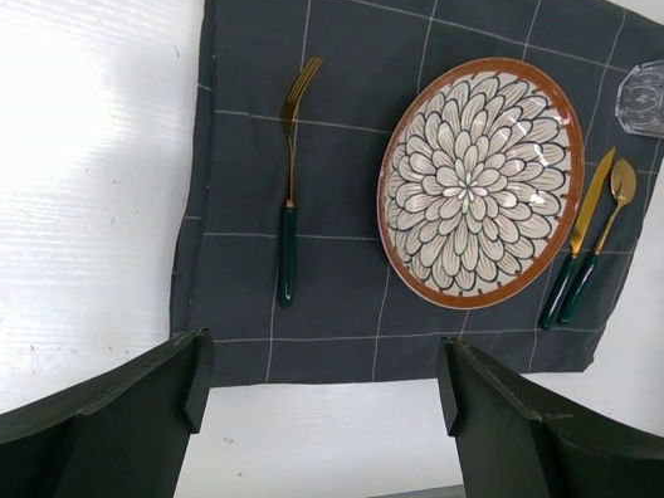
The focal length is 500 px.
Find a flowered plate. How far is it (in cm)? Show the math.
Pixel: (481, 180)
Opposite edges: (445, 306), (515, 60)
Size in the image = √((515 − 445)² + (306 − 60)²) = 256 px
Actual size ≈ 20.7 cm
Distance = focal length × actual size / size in the image = 500 × 20.7 / 256 = 40.4 cm
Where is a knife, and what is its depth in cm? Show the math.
Pixel: (589, 204)
Opposite edges: (544, 328), (610, 150)
Size in the image = √((610 − 544)² + (328 − 150)²) = 190 px
Actual size ≈ 19.2 cm
Distance = focal length × actual size / size in the image = 500 × 19.2 / 190 = 50.5 cm
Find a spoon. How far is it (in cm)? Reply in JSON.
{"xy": [623, 176], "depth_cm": 50.3}
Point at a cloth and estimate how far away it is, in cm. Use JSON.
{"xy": [355, 325], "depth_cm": 43.7}
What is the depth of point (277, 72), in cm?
34.9
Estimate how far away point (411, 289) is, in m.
0.410
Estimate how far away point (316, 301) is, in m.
0.416
